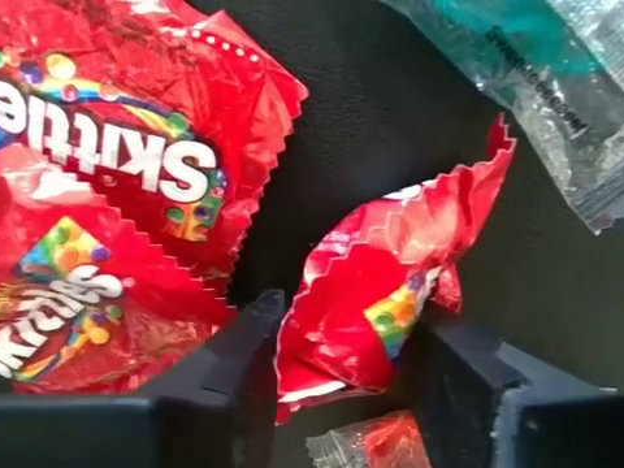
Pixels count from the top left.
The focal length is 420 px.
Which way, and how far, should the hand shift sideways to be centered on the small red packet at x=382, y=306 in centimetres? Positive means right. Answer: +0.4
